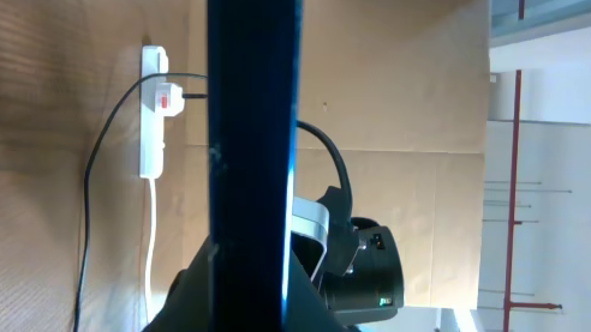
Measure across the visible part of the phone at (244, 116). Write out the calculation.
Real span ≈ 1.2 cm
Edge pixels: (208, 116), (296, 116)
Span in pixels = 296 − 208 = 88 px
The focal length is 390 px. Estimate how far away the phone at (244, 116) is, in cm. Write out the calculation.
Distance from the camera = focal length × real span ÷ span in pixels = 390 × 1.2 ÷ 88 = 5.3 cm
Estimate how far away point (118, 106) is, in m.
0.493
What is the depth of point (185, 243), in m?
1.041
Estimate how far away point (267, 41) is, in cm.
5.0
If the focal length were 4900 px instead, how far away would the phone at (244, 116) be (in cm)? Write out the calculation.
Distance from the camera = focal length × real span ÷ span in pixels = 4900 × 1.2 ÷ 88 = 66.8 cm
